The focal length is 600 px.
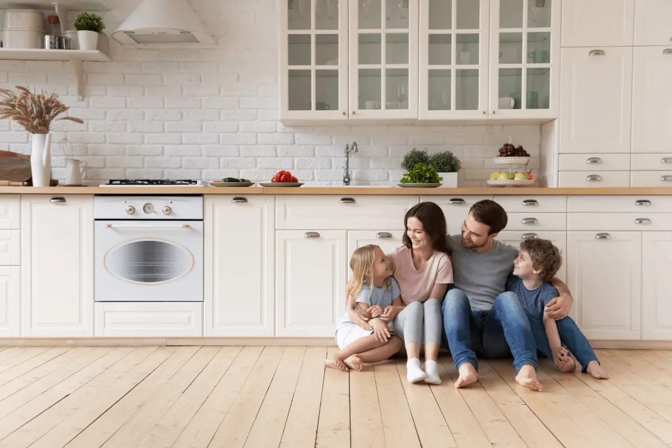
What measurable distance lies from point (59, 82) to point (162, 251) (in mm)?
1499

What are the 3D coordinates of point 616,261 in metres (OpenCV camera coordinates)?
(1.45, 0.20, 3.09)

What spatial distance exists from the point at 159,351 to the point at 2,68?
2.15 metres

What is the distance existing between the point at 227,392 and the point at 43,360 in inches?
43.4

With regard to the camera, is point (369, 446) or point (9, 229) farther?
point (9, 229)

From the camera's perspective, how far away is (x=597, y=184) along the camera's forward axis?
3449 mm

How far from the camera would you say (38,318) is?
10.2 ft

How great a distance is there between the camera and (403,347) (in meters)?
2.93

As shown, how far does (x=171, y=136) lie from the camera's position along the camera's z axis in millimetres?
3787

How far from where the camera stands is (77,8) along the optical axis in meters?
3.69

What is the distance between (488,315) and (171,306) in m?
1.61

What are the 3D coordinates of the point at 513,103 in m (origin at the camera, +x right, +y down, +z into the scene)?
(1.03, -0.70, 3.47)

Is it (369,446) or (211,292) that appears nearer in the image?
(369,446)

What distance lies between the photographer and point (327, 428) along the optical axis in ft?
6.37

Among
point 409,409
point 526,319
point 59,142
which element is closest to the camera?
point 409,409

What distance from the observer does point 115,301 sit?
311 centimetres

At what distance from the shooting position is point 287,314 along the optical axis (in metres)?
3.12

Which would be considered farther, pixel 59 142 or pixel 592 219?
pixel 59 142

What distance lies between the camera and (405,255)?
284cm

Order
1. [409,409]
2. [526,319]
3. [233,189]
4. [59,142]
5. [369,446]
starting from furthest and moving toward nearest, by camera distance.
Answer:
1. [59,142]
2. [233,189]
3. [526,319]
4. [409,409]
5. [369,446]

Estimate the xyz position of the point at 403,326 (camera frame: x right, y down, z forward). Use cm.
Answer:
(30, 46, 266)

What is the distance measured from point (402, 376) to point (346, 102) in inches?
65.7

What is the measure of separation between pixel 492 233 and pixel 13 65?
3.10 meters
